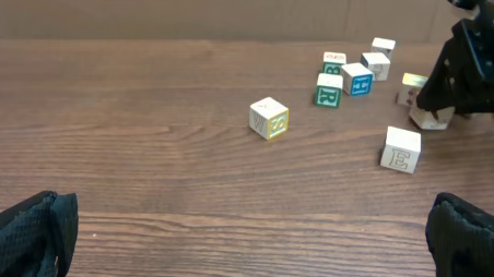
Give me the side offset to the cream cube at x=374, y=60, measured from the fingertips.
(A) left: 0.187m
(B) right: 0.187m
(B) right: 0.187m
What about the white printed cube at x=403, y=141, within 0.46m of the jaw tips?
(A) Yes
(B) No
(A) Yes
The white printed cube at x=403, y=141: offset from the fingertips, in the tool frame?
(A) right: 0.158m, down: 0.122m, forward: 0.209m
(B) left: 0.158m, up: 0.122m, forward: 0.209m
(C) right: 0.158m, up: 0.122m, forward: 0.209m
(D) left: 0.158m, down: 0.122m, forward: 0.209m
(A) right: 0.158m, down: 0.122m, forward: 0.209m
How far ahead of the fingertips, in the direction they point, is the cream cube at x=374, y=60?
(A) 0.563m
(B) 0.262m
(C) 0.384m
(C) 0.384m
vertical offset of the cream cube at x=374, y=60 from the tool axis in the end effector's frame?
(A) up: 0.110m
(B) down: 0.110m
(B) down: 0.110m
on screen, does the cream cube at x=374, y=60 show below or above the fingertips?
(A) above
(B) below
(A) above
